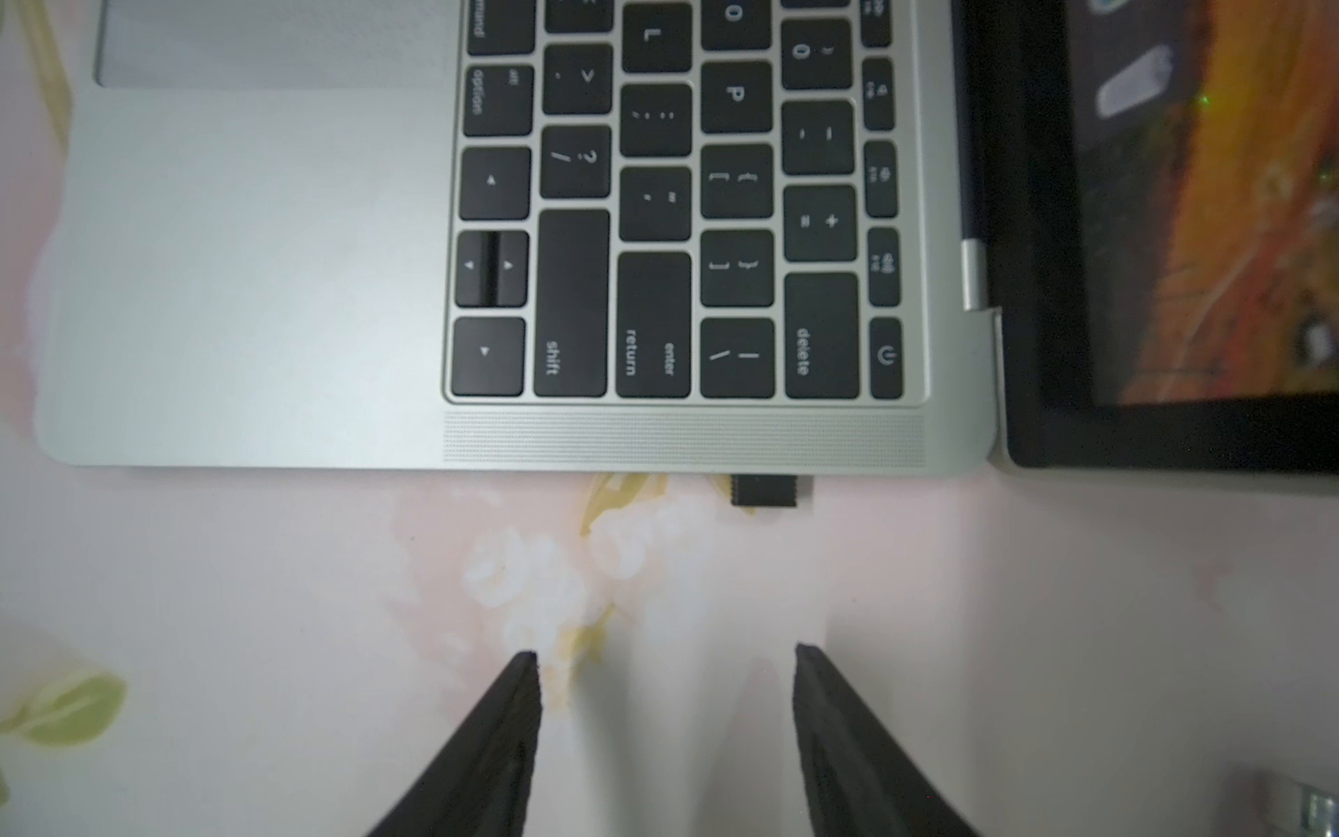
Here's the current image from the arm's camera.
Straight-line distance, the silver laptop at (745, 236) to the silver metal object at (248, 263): 0.115 m.
